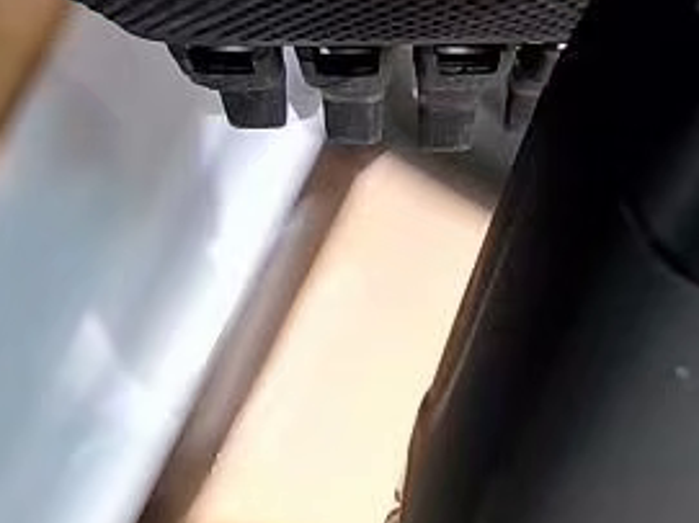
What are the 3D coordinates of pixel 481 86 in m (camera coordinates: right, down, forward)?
(0.022, -0.029, 0.128)

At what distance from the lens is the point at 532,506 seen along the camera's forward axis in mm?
64

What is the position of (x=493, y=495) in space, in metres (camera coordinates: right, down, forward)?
(0.012, 0.019, 0.066)

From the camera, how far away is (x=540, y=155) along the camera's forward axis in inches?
2.36

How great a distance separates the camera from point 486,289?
0.220ft

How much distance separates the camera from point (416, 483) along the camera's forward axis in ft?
0.26

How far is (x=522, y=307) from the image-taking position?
2.38 inches

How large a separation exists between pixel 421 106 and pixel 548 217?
0.282 feet

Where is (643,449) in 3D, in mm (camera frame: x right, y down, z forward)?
(22, 14, 57)

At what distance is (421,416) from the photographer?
0.08 meters

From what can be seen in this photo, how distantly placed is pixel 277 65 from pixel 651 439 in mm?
95

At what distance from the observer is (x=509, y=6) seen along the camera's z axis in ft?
0.25

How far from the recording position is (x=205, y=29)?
3.53 inches

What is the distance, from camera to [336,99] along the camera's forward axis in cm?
14.8
